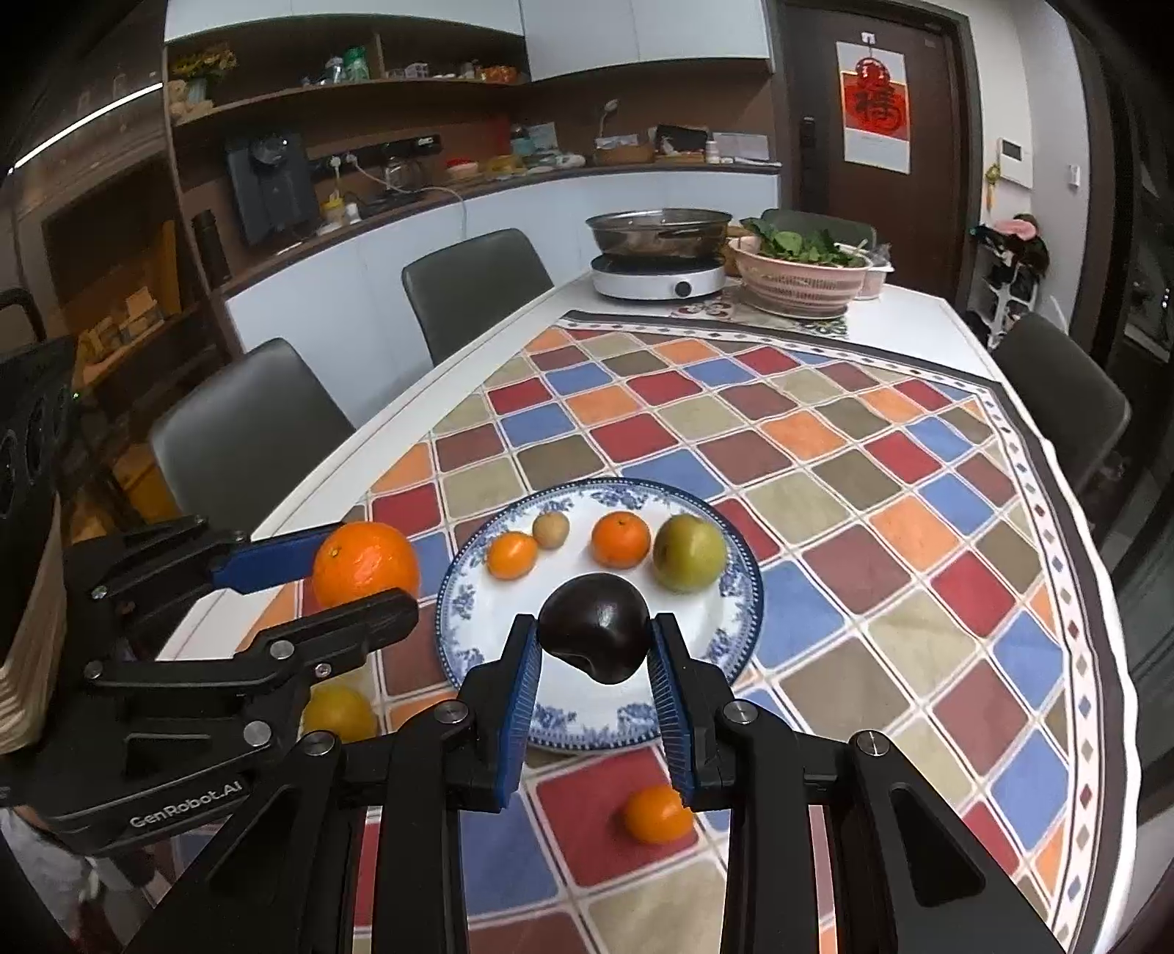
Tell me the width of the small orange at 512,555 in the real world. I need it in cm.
4 cm, roughly.
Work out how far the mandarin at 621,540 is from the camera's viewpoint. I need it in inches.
I'd say 12 in.
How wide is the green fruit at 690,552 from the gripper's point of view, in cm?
About 5 cm, judging by the image.
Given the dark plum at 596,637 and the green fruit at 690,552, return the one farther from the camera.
The green fruit sits farther back.
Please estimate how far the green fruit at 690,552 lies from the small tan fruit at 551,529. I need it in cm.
About 11 cm apart.
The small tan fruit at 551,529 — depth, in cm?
Depth: 32 cm.
